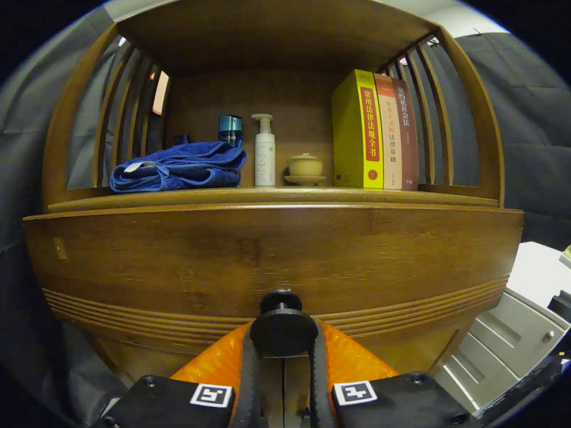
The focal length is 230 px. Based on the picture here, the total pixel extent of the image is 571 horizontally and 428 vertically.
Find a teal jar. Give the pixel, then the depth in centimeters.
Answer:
(230, 131), 51.3 centimeters

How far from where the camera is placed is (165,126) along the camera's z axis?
0.540 m

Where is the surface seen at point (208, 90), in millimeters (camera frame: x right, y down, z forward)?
(-219, -417, 551)

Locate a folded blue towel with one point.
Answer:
[179,167]

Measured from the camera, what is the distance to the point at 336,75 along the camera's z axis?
56.7cm

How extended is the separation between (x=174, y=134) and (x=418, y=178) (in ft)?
2.042

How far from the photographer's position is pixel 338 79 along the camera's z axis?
0.568 metres

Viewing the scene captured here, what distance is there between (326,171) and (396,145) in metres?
0.227

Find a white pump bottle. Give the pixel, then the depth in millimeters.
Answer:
(264, 150), 550 millimeters

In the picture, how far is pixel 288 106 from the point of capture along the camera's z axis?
0.575m

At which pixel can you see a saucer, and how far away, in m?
(306, 179), 0.523 m

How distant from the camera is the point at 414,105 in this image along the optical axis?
1.312 ft

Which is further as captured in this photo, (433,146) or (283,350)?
(433,146)

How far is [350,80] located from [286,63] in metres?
0.231

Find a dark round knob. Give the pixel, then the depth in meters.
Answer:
(283, 327), 0.109 meters

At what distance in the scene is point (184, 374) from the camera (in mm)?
68

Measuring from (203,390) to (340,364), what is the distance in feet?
0.199

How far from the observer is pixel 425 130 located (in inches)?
14.71

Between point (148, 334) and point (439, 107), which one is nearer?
point (148, 334)

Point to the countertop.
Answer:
(278, 197)

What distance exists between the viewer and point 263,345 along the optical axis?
10.6cm

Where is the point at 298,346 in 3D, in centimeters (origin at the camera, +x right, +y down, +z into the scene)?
(0.7, 8.3, 10.8)

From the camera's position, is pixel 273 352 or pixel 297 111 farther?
pixel 297 111
